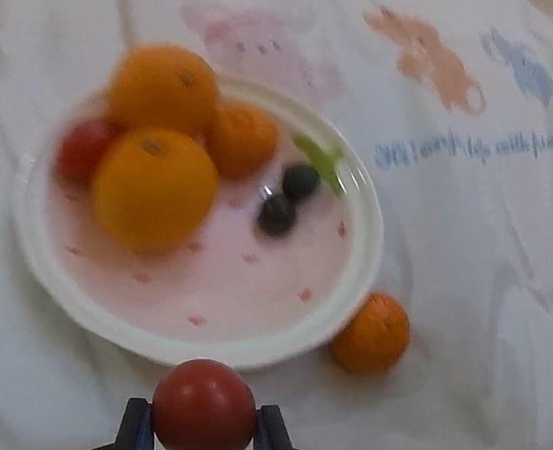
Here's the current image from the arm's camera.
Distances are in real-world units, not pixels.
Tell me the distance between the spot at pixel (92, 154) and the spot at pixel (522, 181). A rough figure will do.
roughly 33 cm
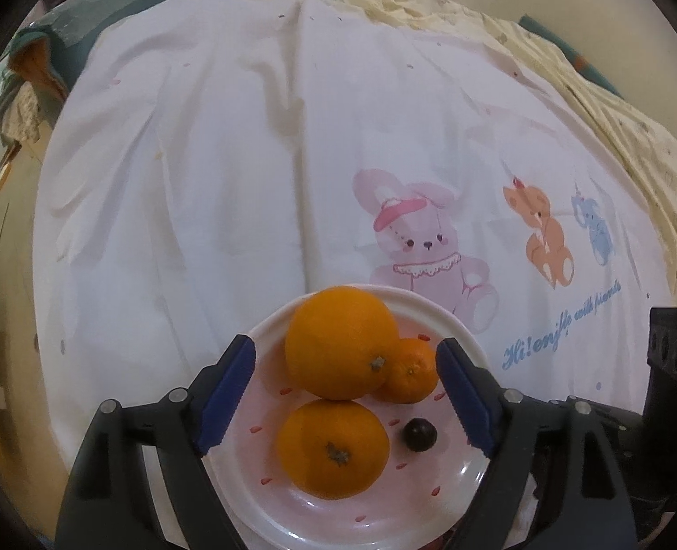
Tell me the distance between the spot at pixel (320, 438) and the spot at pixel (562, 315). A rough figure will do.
roughly 27 cm
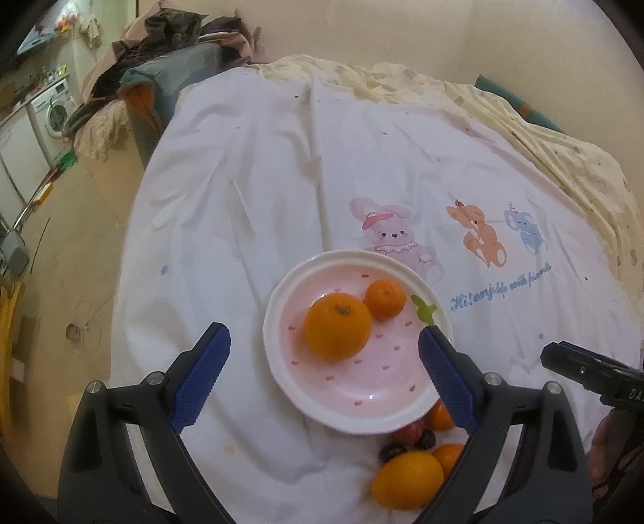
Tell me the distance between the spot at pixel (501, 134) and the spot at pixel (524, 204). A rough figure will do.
roughly 46 cm
